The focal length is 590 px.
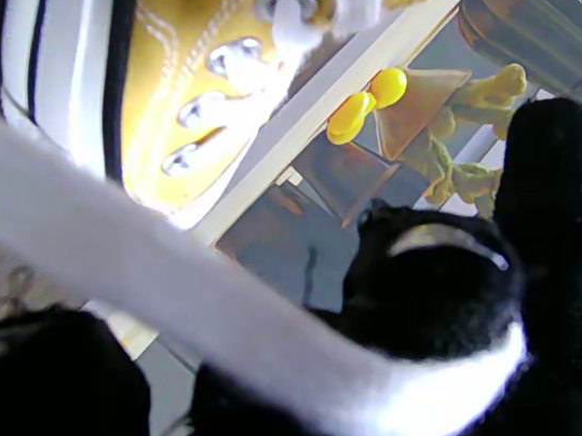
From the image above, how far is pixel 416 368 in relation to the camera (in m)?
0.077

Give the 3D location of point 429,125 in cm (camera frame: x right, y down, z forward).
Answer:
(12.1, -8.1, 51.3)

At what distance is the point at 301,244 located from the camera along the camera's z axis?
495 mm

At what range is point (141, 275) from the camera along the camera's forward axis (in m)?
0.079

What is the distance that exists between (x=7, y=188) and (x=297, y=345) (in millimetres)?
45

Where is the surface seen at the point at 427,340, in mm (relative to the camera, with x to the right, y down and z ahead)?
(18, 16, 79)

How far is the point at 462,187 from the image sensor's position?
0.503m

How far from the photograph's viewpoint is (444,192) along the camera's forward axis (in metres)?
0.500

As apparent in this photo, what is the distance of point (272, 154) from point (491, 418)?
409 millimetres

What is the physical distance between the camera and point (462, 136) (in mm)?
513

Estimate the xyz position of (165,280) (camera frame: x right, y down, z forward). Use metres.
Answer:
(-0.017, 0.008, 0.079)

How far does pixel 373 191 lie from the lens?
0.503m

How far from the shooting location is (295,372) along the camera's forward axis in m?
0.075

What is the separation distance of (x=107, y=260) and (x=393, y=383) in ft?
0.135

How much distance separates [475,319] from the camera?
0.082 m
